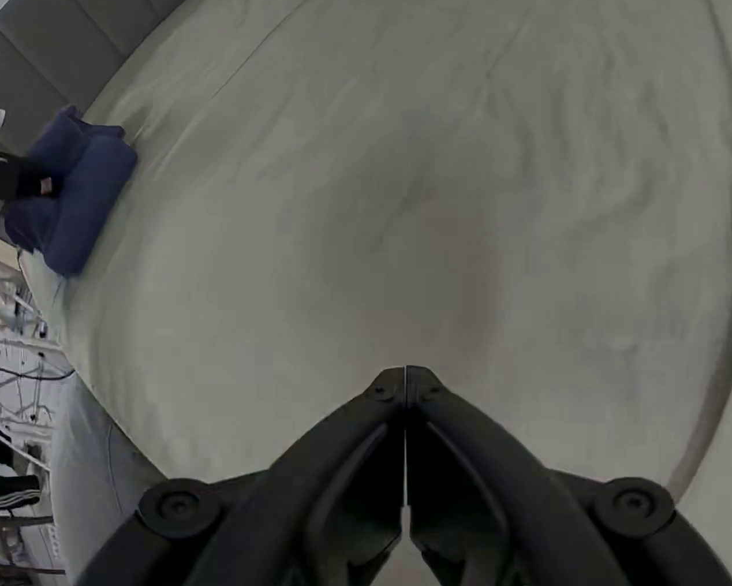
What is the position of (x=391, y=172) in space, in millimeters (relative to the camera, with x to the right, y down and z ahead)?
(15, -74, 192)

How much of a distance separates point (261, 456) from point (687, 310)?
252mm

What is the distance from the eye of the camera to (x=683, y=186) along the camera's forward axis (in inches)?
5.10

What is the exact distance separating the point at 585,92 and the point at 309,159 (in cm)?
20.6

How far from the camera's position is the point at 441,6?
0.224 m

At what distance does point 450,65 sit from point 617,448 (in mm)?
274

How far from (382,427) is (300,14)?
0.422 metres

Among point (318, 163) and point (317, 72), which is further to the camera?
point (317, 72)

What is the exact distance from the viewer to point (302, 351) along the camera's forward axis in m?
0.182

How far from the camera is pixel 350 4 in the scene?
0.264 m

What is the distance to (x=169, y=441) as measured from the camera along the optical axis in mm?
198

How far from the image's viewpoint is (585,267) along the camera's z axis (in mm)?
145

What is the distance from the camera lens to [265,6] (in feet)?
1.061

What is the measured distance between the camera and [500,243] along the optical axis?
0.532 ft

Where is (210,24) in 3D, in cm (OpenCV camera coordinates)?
(-26.8, -40.9, 36.6)

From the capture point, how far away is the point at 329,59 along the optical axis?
0.241m

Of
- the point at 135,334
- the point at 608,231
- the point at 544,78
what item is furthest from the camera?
the point at 135,334

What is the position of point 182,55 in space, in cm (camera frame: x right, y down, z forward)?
(-29.4, -33.9, 35.7)

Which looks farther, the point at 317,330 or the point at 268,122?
the point at 268,122

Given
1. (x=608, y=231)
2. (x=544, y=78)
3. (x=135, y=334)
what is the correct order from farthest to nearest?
(x=135, y=334) > (x=544, y=78) > (x=608, y=231)

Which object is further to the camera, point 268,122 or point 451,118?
point 268,122

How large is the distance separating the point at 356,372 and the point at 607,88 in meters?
0.256

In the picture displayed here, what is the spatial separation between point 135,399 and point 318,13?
42.1 centimetres
